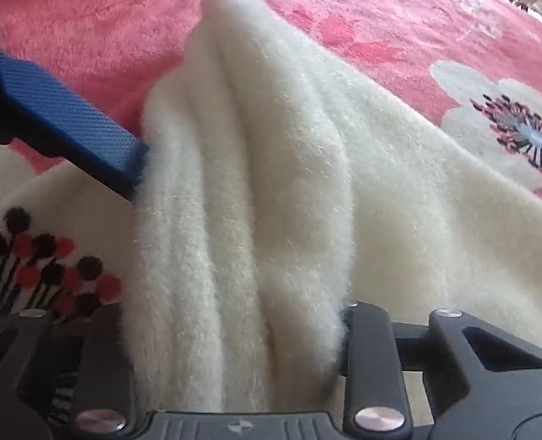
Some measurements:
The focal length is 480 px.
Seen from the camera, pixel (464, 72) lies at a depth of 41.4 centimeters.
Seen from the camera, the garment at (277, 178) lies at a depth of 11.1 centimeters.
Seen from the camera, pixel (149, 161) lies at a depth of 10.5 centimeters.
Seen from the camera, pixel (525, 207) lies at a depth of 20.1 centimeters.
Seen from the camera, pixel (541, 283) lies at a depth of 19.5 centimeters.
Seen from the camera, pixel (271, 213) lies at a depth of 10.7 centimeters.
